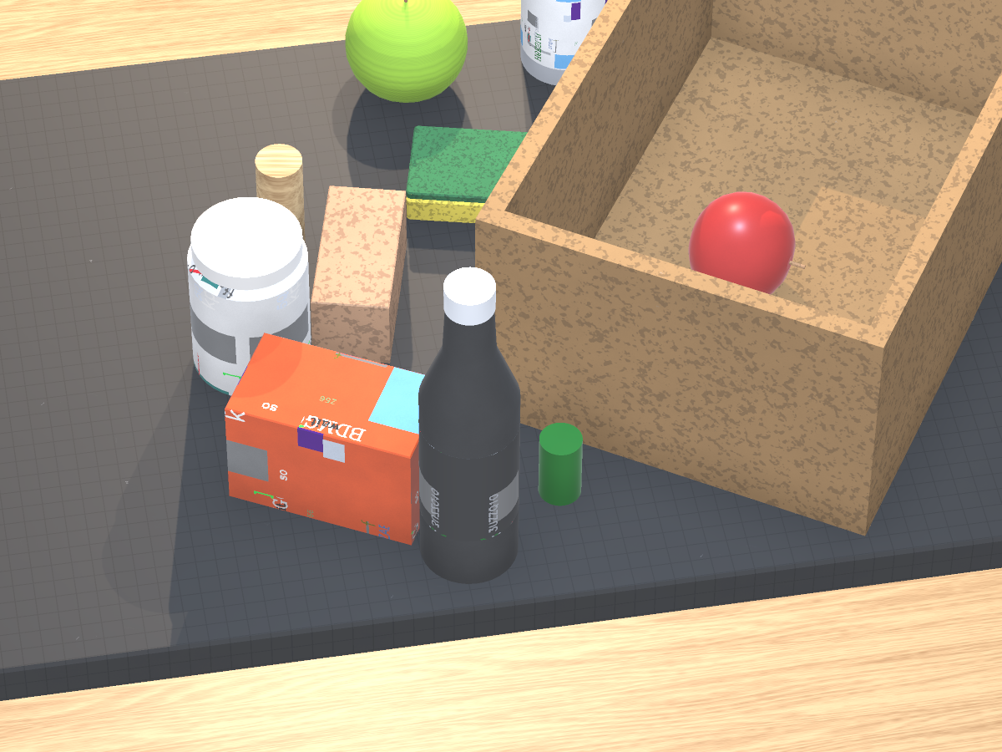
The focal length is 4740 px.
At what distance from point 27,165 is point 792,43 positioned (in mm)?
514

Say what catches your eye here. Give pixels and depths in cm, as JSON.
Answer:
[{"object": "box", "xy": [326, 438], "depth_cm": 284.0}, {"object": "cylinder", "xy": [560, 464], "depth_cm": 288.1}]

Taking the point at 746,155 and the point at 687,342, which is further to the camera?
the point at 746,155

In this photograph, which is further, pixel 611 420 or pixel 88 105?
pixel 88 105

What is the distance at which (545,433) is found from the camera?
2.89m

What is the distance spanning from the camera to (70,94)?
3.15m

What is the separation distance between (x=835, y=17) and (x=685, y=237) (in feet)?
0.62

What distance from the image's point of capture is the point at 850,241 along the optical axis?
3.06 metres

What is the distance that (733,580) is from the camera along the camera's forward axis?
9.443 ft

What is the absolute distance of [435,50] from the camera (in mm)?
3095

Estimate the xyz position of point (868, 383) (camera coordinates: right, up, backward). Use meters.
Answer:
(0.217, -0.005, -2.796)

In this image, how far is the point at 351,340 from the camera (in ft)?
9.76

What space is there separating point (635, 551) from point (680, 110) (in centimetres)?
37.9

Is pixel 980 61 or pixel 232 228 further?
pixel 980 61

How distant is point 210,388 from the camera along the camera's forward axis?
9.754ft

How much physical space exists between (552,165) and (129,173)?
0.33m

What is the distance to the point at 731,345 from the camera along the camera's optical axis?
111.11 inches

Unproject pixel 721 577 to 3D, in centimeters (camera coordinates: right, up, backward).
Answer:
(13.3, -12.2, -287.5)
